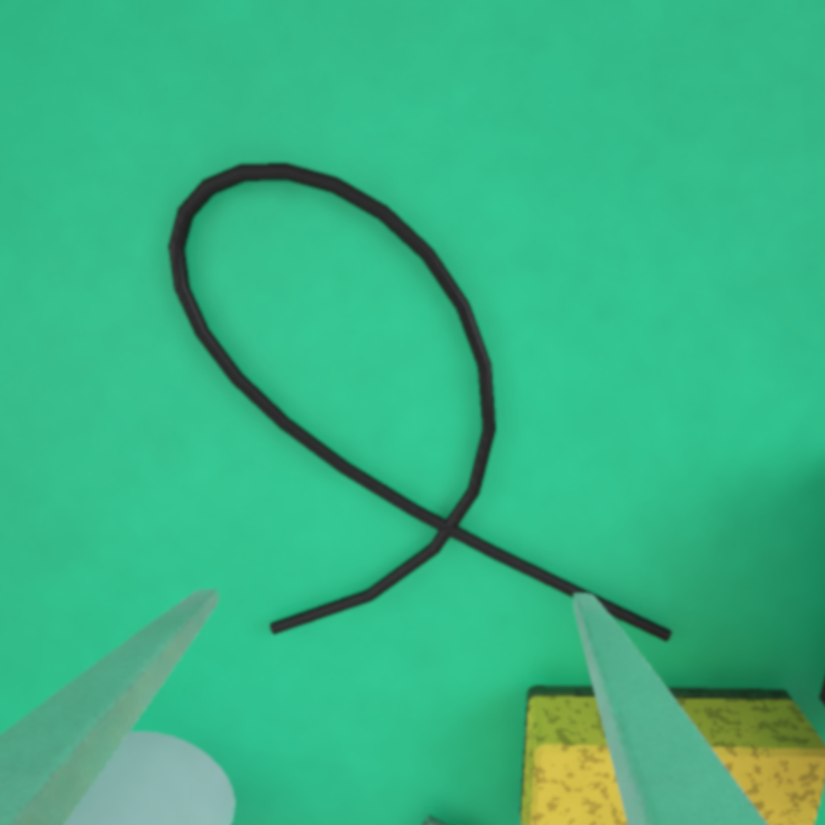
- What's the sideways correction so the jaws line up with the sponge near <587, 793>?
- The TCP must translate sideways to align with the sponge near <587, 793>, by 2.3in to the right.
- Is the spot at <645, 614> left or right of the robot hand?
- Aligning the TCP with the spot at <645, 614> requires a shift to the right.
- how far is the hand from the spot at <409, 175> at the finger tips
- The distance from the fingertips to the spot at <409, 175> is 5.4in.
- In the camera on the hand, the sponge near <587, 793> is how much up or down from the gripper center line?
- Viewed through the wrist-mounted camera, the sponge near <587, 793> is displaced vertically from the gripper's boresight by 4.4in down.
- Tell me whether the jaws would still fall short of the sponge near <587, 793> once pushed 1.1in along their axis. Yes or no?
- Yes
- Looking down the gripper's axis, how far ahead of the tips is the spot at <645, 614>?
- Counting only the direction the gripper points, the spot at <645, 614> is ahead of the jaw tips by 3.7in.
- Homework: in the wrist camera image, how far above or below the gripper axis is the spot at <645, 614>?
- In the wrist camera image, the vertical offset of the spot at <645, 614> from the gripper's pointing line is 2.4in down.
